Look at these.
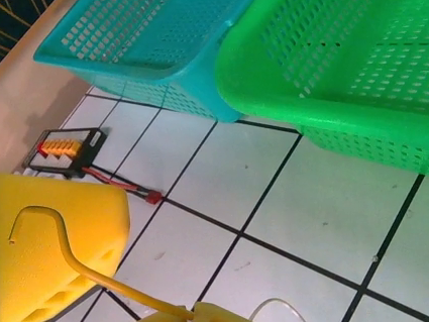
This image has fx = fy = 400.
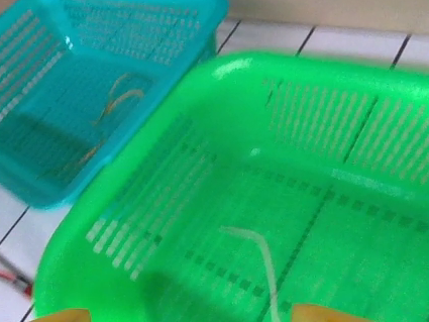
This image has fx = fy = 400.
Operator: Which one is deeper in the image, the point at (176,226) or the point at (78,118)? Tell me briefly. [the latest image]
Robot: The point at (78,118) sits farther back.
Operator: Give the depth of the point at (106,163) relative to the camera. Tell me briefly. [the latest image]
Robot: It's 11.8 inches away.
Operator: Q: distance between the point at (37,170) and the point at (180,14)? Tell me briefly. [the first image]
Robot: Around 12.0 inches, point to point.
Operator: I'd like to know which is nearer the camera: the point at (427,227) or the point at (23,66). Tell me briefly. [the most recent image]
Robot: Looks like the point at (427,227).
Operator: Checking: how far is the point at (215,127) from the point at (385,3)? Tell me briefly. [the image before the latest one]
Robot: Looks like 7.2 inches.
